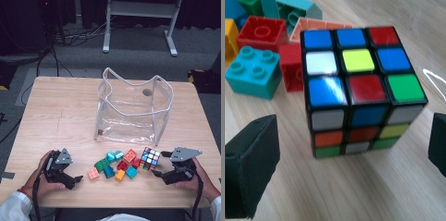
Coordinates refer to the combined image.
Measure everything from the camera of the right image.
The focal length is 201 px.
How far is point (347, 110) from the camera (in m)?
0.09
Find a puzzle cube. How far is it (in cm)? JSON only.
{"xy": [358, 87], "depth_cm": 9.1}
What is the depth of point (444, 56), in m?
0.19
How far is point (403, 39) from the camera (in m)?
0.20
